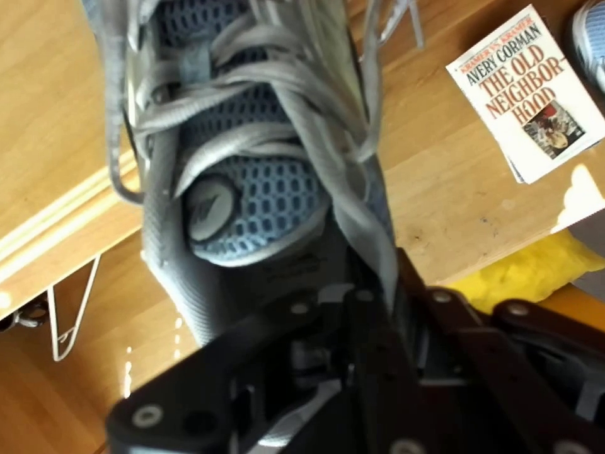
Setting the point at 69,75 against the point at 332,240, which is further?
the point at 69,75

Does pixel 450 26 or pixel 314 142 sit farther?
pixel 450 26

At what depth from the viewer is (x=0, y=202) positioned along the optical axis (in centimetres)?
23.7

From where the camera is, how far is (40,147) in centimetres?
22.7

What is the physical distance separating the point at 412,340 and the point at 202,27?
112mm

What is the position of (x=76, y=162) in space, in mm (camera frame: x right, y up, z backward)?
(-113, 32, -227)

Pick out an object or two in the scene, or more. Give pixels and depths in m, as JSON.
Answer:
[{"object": "dark insole", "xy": [286, 278], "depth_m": 0.148}]

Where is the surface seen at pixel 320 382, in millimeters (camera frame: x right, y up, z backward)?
(5, -42, -124)

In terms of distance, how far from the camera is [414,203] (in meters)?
0.641

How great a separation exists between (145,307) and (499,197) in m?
0.548

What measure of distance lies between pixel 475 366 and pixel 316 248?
0.219 ft

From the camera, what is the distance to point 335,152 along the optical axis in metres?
0.134

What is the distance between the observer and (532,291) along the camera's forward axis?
92.1 cm

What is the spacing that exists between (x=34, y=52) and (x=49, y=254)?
0.135 m

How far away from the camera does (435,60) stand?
59.2 cm

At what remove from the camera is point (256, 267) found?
0.478 ft

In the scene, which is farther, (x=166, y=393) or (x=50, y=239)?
(x=50, y=239)

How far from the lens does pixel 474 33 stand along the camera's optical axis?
0.577 meters
